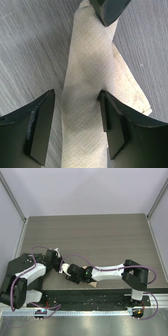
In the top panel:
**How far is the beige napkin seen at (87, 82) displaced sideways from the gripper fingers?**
It's 0.010 m to the right.

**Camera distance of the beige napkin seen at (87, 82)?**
0.144 m, roughly.

